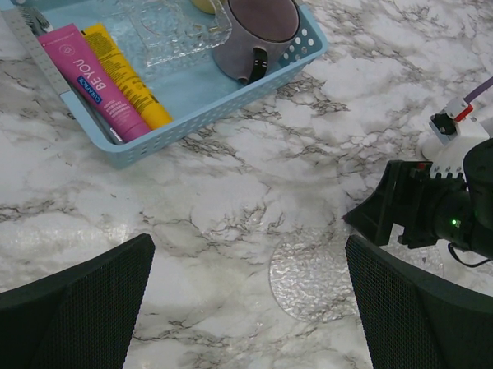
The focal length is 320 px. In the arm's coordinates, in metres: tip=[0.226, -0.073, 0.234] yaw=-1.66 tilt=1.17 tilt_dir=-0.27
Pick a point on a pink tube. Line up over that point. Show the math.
Pink tube: pixel (89, 78)
Going straight down, the gripper lands at: (177, 267)
Error right in the picture ~ -0.104 m
Error up in the picture ~ 0.180 m
Picture right, in the arm's axes = (cos(yaw), sin(yaw)) = (cos(-1.66), sin(-1.66)) = (-0.089, -0.996)
Picture up, in the arm's axes = (-sin(yaw), cos(yaw)) = (0.996, -0.089)
Move = error right * picture right + error up * picture up = -0.104 * (-0.089, -0.996) + 0.180 * (0.996, -0.089) = (0.189, 0.088) m
Target = tip + move = (0.226, -0.073) + (0.189, 0.088) = (0.415, 0.015) m
Length of the move = sqrt(0.189**2 + 0.088**2) = 0.208 m
Lined up to begin with (within 0.02 m)? 0.208 >= 0.02, so no
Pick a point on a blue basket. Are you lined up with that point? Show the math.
Blue basket: pixel (204, 111)
Going straight down, the gripper lands at: (177, 267)
Error right in the picture ~ 0.003 m
Error up in the picture ~ 0.143 m
Picture right, in the arm's axes = (cos(yaw), sin(yaw)) = (cos(-1.66), sin(-1.66)) = (-0.089, -0.996)
Picture up, in the arm's axes = (-sin(yaw), cos(yaw)) = (0.996, -0.089)
Move = error right * picture right + error up * picture up = 0.003 * (-0.089, -0.996) + 0.143 * (0.996, -0.089) = (0.142, -0.016) m
Target = tip + move = (0.226, -0.073) + (0.142, -0.016) = (0.368, -0.089) m
Length of the move = sqrt(0.142**2 + (-0.016)**2) = 0.143 m
Lined up (within 0.02 m)? 0.143 >= 0.02, so no
